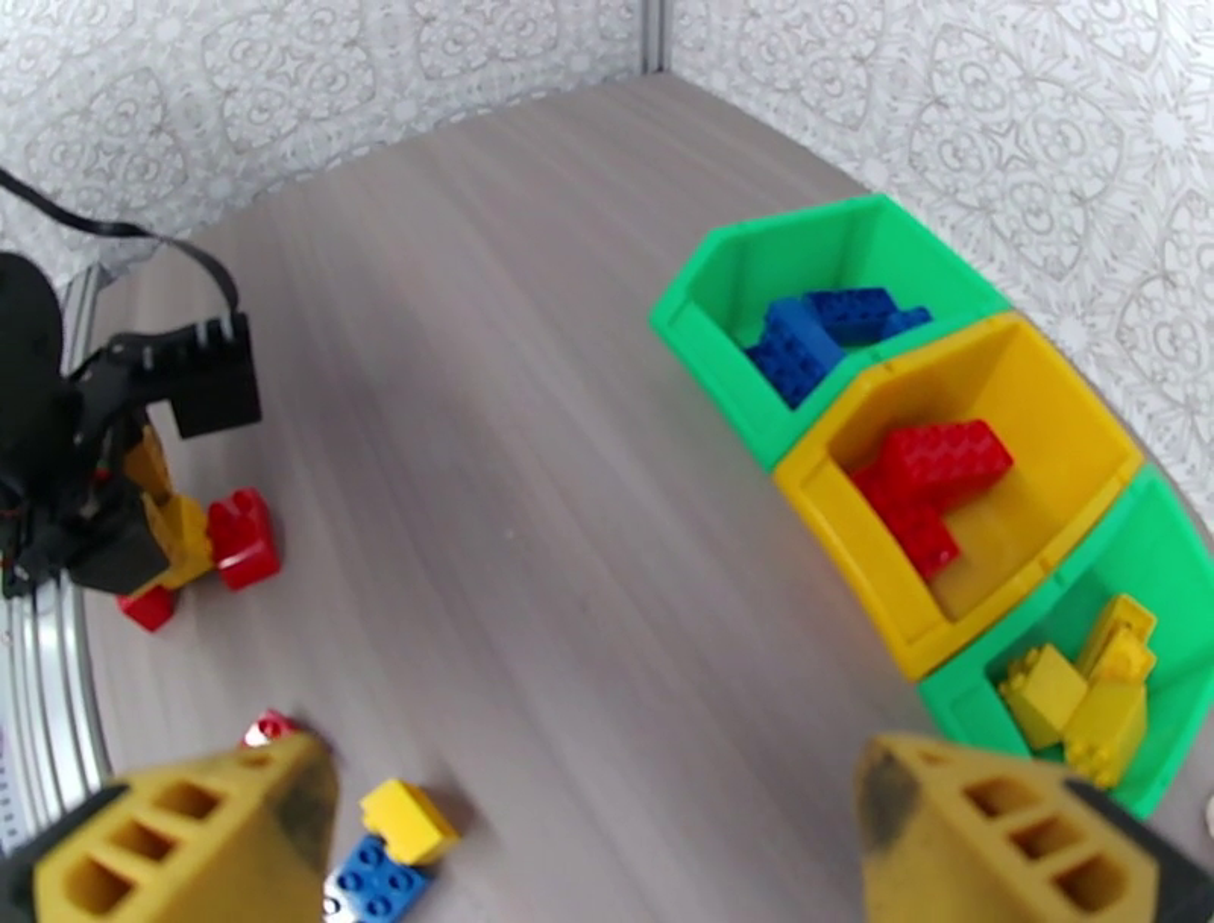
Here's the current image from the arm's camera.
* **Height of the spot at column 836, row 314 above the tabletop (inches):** 0.9
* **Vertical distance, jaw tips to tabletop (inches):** 6.9
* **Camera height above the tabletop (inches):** 10.9
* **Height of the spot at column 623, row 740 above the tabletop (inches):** 0.0
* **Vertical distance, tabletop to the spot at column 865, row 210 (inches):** 3.0
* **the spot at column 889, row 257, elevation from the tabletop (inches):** 1.9
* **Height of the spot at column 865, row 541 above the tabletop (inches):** 1.7
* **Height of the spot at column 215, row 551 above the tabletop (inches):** 0.8
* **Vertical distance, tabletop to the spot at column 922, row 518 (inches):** 1.1
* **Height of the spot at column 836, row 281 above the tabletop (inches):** 0.7
